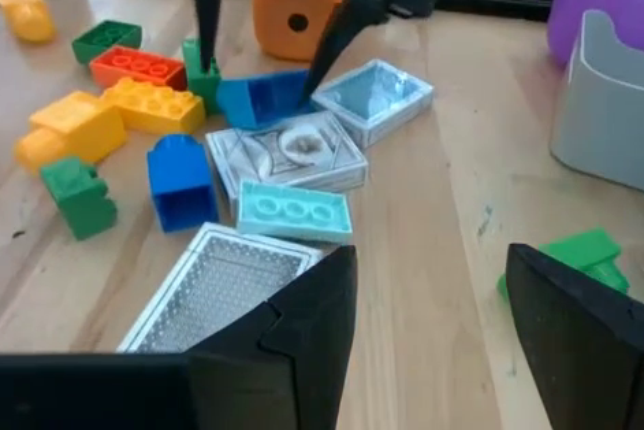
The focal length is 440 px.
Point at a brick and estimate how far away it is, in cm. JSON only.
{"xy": [256, 99], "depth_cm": 30.1}
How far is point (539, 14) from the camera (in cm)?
56.5
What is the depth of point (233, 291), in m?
0.213
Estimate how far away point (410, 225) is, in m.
0.283
